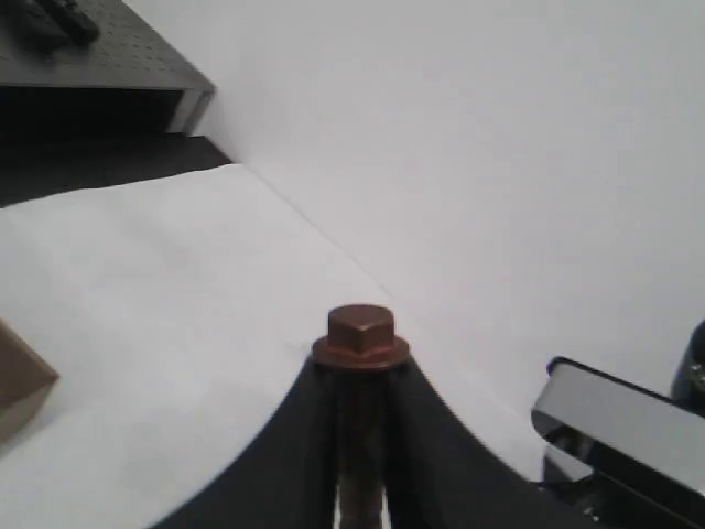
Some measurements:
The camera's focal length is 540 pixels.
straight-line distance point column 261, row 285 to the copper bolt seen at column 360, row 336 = 0.483m
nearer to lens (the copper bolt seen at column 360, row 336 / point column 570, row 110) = the copper bolt seen at column 360, row 336
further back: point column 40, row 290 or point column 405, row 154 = point column 405, row 154
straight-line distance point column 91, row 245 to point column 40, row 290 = 0.075m
